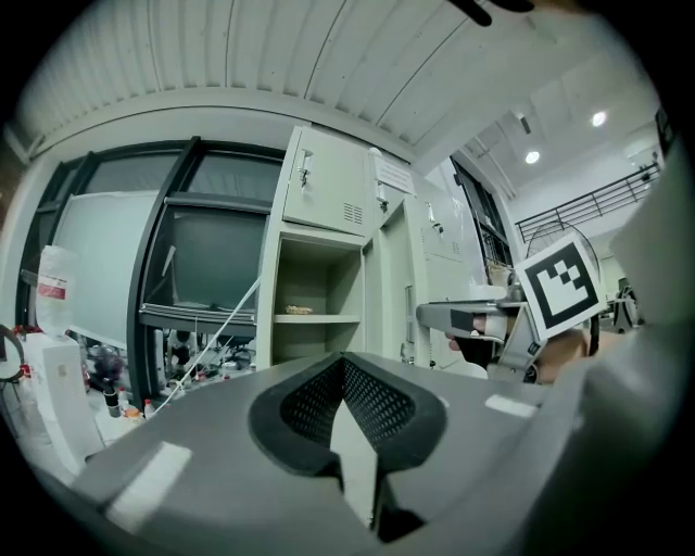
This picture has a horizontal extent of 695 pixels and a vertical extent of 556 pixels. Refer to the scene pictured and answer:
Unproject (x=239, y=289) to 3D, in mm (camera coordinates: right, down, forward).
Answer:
(-738, 87, 1017)

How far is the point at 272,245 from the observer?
0.382 meters

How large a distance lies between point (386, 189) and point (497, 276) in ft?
7.948

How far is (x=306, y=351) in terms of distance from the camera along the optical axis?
741 millimetres

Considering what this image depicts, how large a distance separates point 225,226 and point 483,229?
4507 mm

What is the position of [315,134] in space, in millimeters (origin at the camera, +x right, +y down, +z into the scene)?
(-117, -547, 504)

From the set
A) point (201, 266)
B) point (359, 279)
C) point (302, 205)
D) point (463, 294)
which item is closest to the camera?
point (302, 205)

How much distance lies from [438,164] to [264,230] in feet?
6.040

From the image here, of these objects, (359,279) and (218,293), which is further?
(218,293)

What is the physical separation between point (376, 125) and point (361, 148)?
123.3cm

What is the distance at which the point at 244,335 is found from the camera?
0.885 meters

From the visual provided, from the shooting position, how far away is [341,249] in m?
0.506

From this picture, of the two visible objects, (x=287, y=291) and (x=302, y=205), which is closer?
(x=302, y=205)

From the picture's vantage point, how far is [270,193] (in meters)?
1.281

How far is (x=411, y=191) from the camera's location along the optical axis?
2.177 feet

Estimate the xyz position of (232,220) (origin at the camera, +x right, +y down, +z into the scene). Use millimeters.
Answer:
(-847, -420, 1050)

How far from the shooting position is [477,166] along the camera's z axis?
3460 mm

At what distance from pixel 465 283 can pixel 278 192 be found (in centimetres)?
88.2

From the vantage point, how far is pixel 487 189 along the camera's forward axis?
423.7cm

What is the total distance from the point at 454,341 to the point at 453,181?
280.3cm

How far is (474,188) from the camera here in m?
3.746

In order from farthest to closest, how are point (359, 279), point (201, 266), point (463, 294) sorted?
point (201, 266), point (463, 294), point (359, 279)

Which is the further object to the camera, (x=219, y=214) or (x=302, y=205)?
(x=219, y=214)
